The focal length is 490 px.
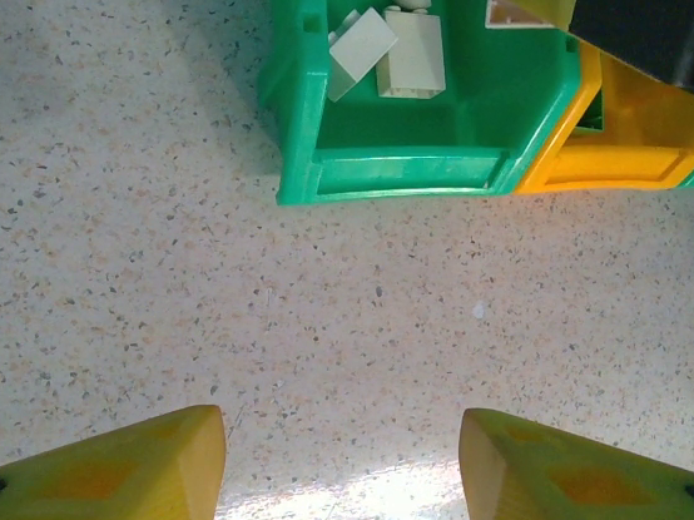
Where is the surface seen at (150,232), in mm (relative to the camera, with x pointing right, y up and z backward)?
(-88, 12, -216)

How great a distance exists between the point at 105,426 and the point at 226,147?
5.35 inches

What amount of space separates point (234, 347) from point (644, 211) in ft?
0.920

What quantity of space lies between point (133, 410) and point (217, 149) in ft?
0.405

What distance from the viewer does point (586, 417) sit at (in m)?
0.309

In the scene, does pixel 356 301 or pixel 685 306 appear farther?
pixel 685 306

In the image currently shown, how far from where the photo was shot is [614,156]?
0.255m

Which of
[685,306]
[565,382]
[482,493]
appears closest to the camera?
[482,493]

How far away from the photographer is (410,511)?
263 millimetres

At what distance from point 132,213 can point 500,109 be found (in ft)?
0.598

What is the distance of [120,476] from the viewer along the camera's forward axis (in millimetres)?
68

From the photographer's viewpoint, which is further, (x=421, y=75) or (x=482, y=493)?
(x=421, y=75)

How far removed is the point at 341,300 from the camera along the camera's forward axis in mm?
249

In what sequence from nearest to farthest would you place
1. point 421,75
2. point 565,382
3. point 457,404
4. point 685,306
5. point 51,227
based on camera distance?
1. point 51,227
2. point 421,75
3. point 457,404
4. point 565,382
5. point 685,306

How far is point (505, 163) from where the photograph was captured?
0.752 feet

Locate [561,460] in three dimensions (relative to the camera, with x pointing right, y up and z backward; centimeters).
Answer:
(3.1, -2.9, -7.0)

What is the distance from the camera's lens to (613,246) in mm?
318

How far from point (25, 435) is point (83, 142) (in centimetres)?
12.5

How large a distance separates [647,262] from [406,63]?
0.709ft

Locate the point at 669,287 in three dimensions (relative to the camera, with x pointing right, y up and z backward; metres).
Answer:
(0.221, -0.019, -0.337)

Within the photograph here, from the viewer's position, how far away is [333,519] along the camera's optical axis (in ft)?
0.811

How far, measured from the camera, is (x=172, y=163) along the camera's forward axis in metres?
0.219
